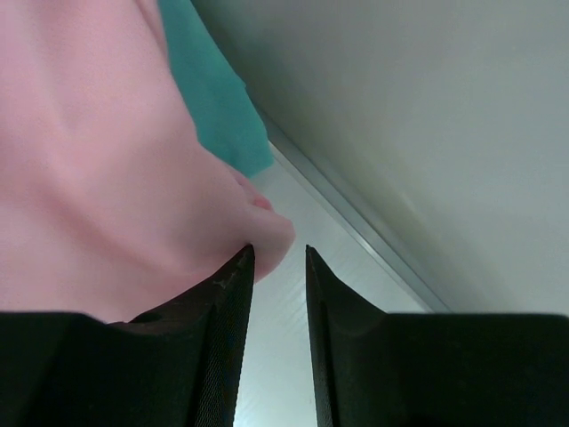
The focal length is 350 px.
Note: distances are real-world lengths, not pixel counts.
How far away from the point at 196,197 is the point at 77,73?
69mm

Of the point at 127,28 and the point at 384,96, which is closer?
the point at 127,28

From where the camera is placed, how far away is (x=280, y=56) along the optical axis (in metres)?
0.205

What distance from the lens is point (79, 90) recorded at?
143mm

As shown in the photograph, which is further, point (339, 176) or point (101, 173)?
point (339, 176)

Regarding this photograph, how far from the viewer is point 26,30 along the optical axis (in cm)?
13.4

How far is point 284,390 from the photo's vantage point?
0.705 ft

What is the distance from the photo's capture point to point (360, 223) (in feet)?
0.740

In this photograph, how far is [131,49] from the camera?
13.9 cm

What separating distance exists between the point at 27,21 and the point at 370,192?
0.190 meters

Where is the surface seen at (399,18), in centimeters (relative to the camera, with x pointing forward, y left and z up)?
(18.2, -5.6, 10.1)

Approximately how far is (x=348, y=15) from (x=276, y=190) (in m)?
0.106

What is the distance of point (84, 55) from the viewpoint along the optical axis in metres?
0.138

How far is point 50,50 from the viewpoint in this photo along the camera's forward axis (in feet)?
0.450

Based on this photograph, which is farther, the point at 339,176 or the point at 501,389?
the point at 339,176

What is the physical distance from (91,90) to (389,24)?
0.150 metres

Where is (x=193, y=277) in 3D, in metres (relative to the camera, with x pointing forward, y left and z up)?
(0.168, 0.048, -0.032)

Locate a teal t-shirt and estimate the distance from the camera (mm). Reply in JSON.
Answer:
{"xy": [214, 99], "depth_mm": 162}
